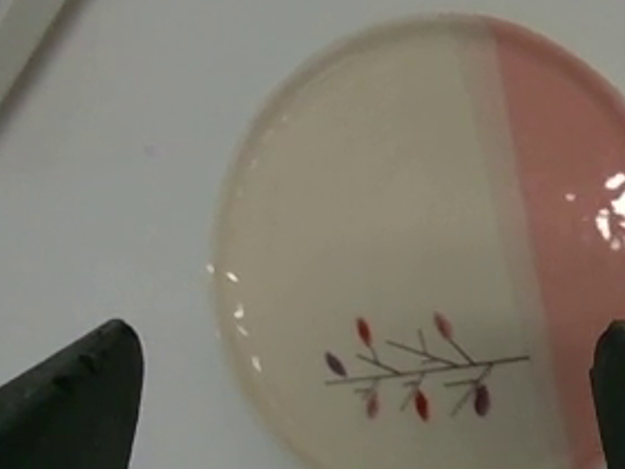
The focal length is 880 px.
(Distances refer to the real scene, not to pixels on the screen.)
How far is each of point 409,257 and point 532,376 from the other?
2.78 inches

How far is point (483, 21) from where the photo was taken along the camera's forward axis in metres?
0.36

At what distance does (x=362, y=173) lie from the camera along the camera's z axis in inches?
15.12

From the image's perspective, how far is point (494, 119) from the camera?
13.98 inches

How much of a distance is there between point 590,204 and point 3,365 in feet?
1.09

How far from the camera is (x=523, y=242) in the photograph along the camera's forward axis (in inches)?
13.72

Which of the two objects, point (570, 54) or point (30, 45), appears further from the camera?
point (30, 45)

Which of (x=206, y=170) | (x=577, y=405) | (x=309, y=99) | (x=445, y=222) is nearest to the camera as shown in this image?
(x=577, y=405)

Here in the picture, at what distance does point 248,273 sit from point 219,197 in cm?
4.2

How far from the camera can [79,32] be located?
18.70 inches

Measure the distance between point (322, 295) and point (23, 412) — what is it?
0.29 m

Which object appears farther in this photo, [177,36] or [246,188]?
[177,36]

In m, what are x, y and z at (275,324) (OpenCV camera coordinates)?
(-0.016, 0.041, 0.403)

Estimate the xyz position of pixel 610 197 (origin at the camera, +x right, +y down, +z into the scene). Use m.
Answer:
(0.115, -0.014, 0.331)

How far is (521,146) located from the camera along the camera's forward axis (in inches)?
13.75

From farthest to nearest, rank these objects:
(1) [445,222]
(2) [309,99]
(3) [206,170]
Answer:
1. (3) [206,170]
2. (2) [309,99]
3. (1) [445,222]

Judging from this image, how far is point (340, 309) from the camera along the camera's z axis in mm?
387

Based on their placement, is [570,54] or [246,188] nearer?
[570,54]

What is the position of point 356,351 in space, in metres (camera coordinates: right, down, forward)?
(0.020, 0.051, 0.384)

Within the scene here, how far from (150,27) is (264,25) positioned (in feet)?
0.22

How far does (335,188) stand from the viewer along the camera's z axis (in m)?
0.39

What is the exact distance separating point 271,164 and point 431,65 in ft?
0.29

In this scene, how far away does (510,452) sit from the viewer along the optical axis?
13.81 inches
